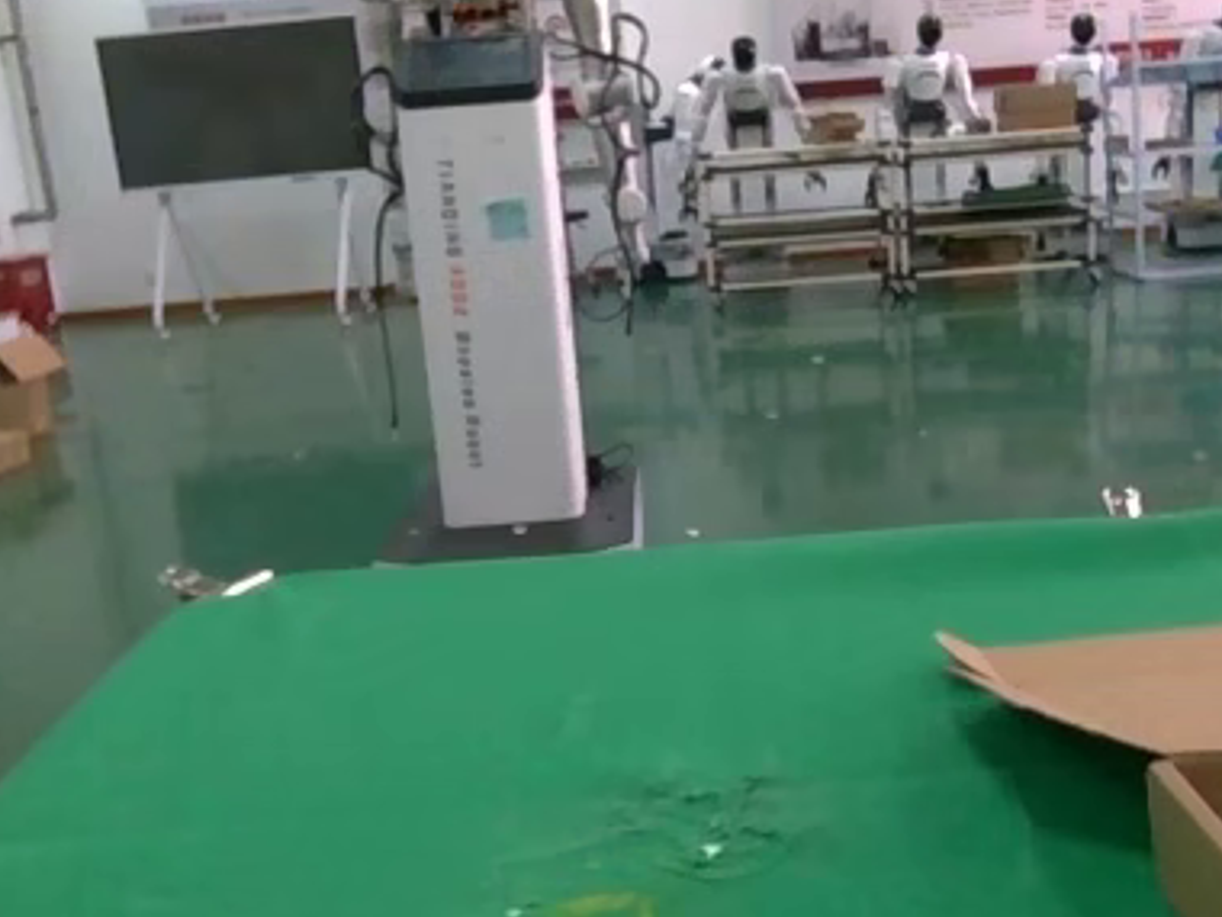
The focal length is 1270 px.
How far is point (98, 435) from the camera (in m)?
4.808
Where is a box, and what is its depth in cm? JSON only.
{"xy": [1027, 111], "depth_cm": 599.8}
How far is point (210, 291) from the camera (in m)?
6.994
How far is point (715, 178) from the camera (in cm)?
607.2
